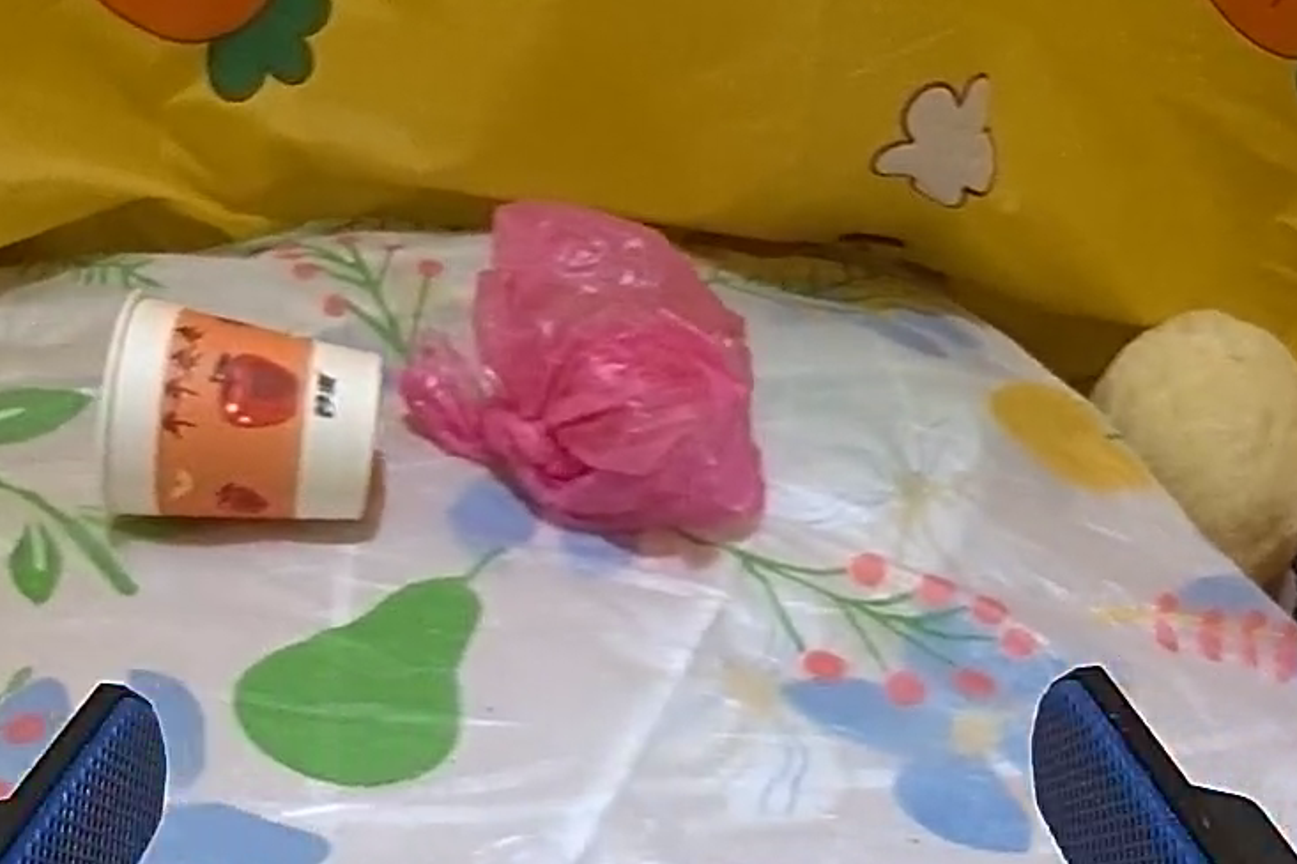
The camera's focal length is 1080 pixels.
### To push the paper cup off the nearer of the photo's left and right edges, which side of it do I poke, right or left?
right

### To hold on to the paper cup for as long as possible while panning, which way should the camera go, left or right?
left

